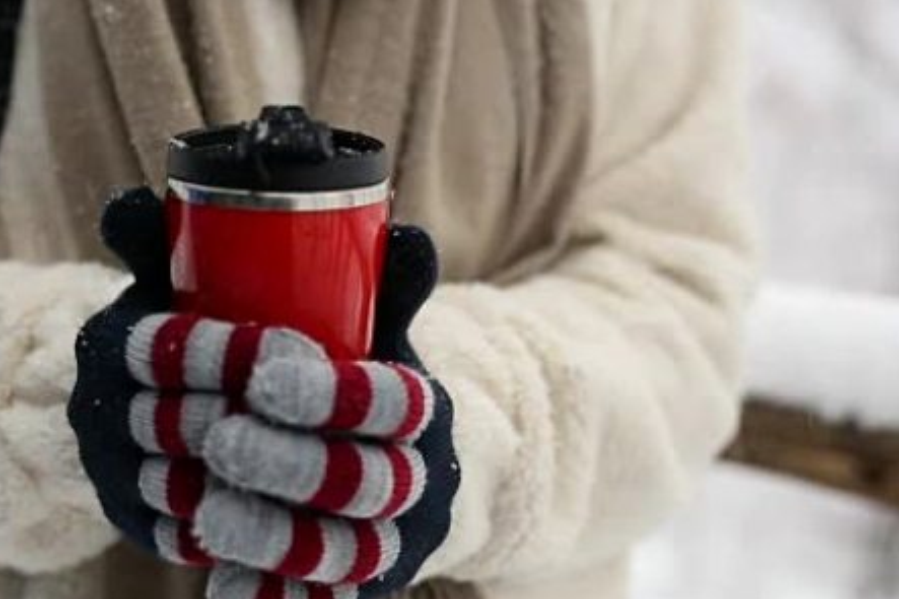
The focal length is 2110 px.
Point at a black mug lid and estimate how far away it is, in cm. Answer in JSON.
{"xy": [279, 155], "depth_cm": 78.4}
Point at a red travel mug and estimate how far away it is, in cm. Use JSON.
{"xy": [281, 226], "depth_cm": 79.4}
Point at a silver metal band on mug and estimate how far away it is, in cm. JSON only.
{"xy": [281, 197], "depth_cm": 78.9}
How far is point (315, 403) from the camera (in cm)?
75.7
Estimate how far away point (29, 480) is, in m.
0.993
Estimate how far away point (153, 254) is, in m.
0.841
